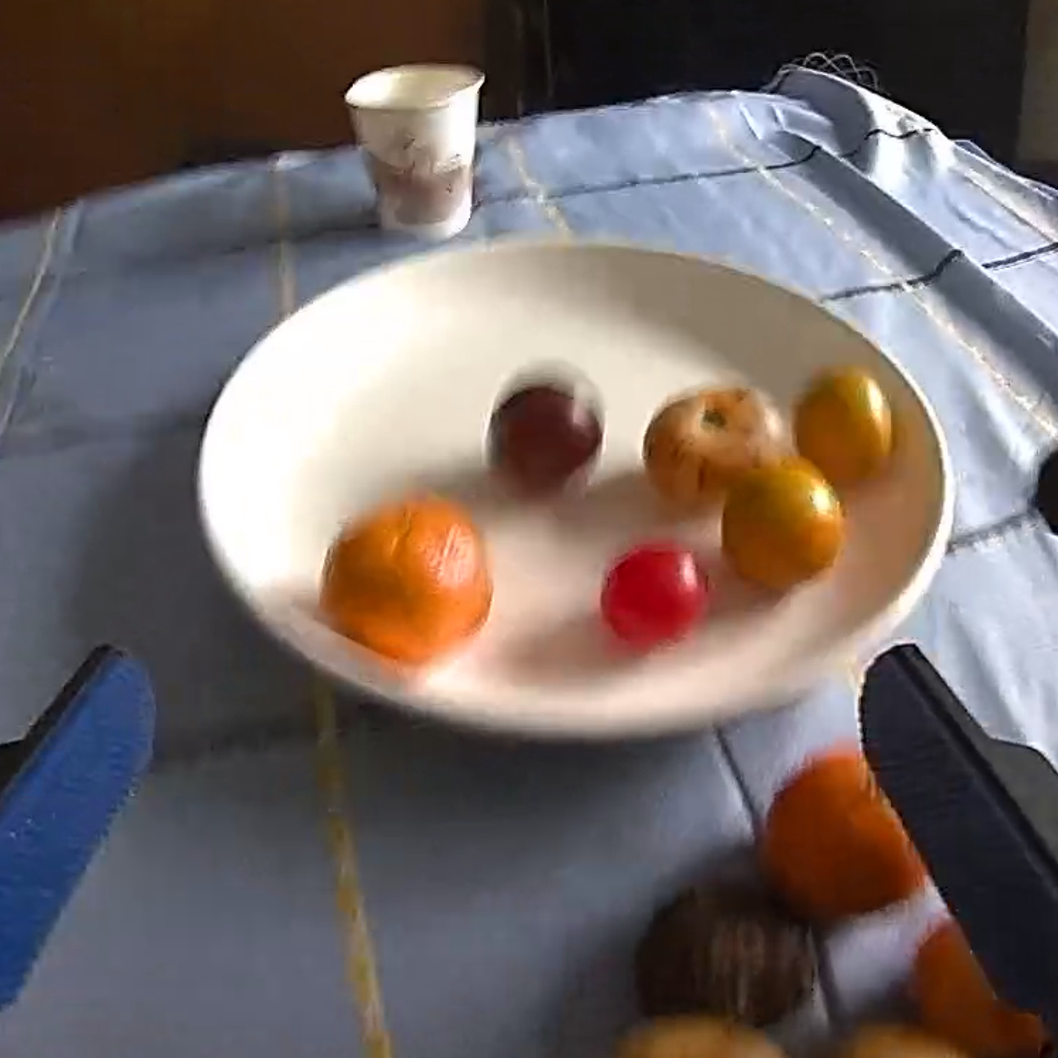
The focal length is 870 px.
Operator: Would the paper cup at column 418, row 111 fit inside a box that only just holds the small red fruit at column 655, row 591?
Robot: no
Operator: From the camera's view, which side of the small red fruit at column 655, row 591 should you push, right or left, to slide it toward the orange at column 402, row 584?
Robot: right
Operator: If this photo were rotated 90 degrees counterclockwise, would the paper cup be above or below the dark brown fruit at column 725, row 948?
Robot: below
Operator: A cursor meant for the dark brown fruit at column 725, row 948 was placed on the paper cup by mistake. Which direction, as seen in this photo, corrects it: right or left?
Robot: right
Operator: Which would you need a smaller bag to carry, the small red fruit at column 655, row 591 or the paper cup?
Robot: the small red fruit
Operator: Which way, right or left, should the view swing so the shot moves off the small red fruit at column 655, row 591 and onto the orange at column 402, row 584?
Robot: left
